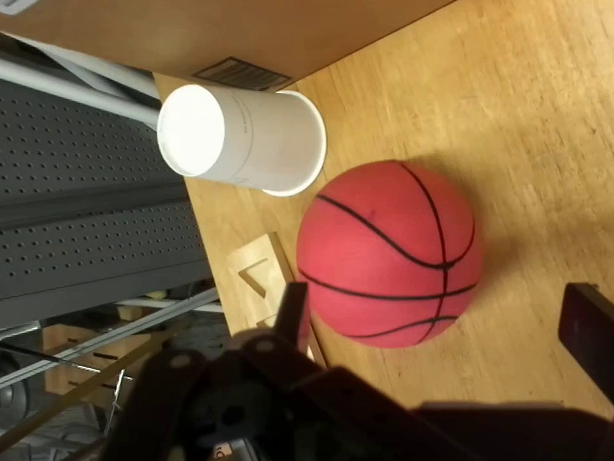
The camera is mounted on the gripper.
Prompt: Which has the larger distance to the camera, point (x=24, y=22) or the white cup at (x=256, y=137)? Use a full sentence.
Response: In this photo, of point (x=24, y=22) and the white cup at (x=256, y=137), the more distant one is the white cup at (x=256, y=137).

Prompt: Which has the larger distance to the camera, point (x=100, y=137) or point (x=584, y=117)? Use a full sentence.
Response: In this photo, of point (x=100, y=137) and point (x=584, y=117), the more distant one is point (x=100, y=137).

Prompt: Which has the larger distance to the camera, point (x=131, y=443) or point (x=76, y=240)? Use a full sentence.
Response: In this photo, of point (x=131, y=443) and point (x=76, y=240), the more distant one is point (x=76, y=240).

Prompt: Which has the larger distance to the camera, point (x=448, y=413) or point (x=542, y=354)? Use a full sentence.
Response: In this photo, of point (x=448, y=413) and point (x=542, y=354), the more distant one is point (x=542, y=354).

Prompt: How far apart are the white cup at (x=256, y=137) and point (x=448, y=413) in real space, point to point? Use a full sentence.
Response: Measured point to point, the white cup at (x=256, y=137) and point (x=448, y=413) are 26.4 cm apart.

